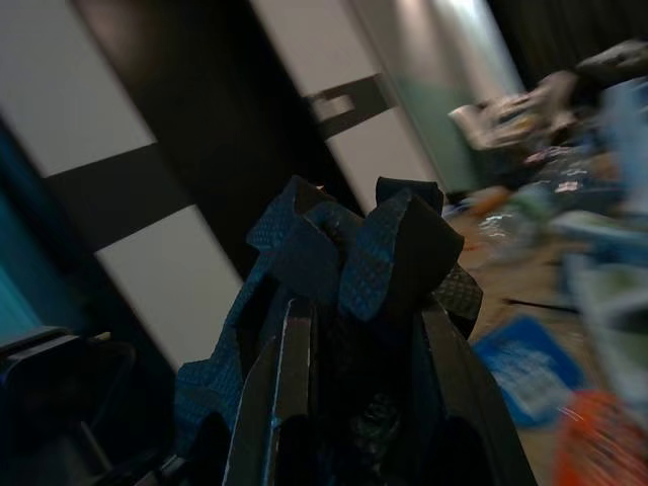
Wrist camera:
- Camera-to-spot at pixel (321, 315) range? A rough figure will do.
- about 0.09 m
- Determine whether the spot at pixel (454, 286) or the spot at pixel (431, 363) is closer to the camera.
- the spot at pixel (431, 363)
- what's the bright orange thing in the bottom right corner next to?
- it's next to a flat blue packet with pale markings.
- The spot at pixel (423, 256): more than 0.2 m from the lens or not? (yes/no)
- no
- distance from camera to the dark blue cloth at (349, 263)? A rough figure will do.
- about 0.09 m
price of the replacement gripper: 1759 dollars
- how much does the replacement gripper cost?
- the replacement gripper costs 1759 dollars.
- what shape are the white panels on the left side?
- flat and rectangular
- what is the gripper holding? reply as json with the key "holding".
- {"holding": "dark blue cloth"}
